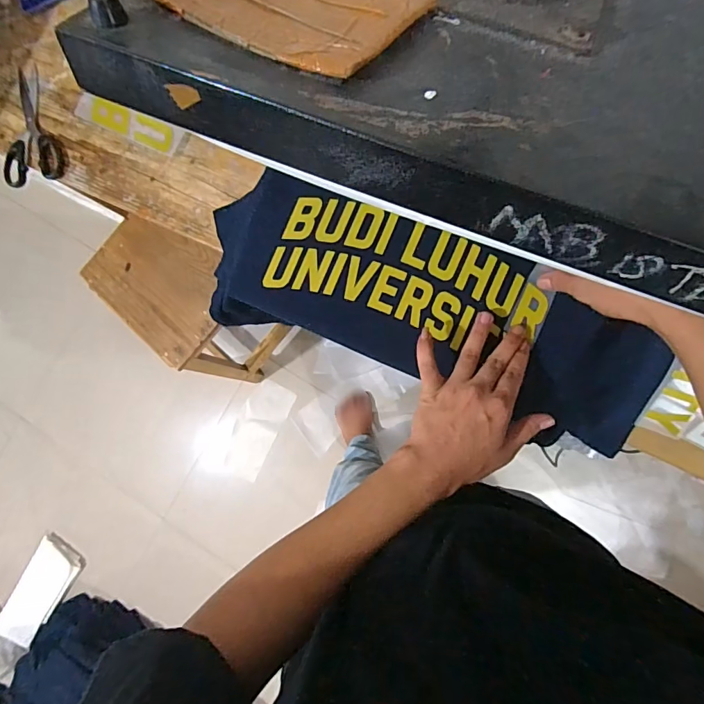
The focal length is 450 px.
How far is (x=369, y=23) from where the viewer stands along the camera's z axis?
0.253 m

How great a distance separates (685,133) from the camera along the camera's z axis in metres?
0.238

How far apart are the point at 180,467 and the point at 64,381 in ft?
1.838

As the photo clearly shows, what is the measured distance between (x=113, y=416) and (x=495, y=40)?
163.6 centimetres

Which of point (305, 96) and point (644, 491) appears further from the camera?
point (644, 491)

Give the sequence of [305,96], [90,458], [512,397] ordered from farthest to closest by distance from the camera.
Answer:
[90,458], [512,397], [305,96]

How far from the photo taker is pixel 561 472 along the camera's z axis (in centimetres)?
125.7

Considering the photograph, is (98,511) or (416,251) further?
(98,511)

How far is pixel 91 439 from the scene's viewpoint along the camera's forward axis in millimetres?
1572

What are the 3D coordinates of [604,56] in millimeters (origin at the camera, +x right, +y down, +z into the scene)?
(154, -180, 272)

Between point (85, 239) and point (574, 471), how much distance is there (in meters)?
1.665

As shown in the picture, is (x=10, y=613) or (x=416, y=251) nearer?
(x=416, y=251)

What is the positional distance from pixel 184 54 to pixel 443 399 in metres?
0.332

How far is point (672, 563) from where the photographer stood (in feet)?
3.826

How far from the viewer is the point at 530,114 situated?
0.235m

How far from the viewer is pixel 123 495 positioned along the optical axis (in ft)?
4.834

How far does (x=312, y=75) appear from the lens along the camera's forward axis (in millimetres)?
239

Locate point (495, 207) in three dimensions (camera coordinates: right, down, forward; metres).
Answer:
(0.069, -0.069, 0.216)

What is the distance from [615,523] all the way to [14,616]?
5.888 feet

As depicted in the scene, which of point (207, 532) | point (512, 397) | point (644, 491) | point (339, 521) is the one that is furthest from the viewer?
point (207, 532)

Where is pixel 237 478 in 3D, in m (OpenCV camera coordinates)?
(-0.350, 0.389, 1.404)

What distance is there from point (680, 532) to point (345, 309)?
3.886 feet

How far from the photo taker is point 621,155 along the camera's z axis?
22.5 cm
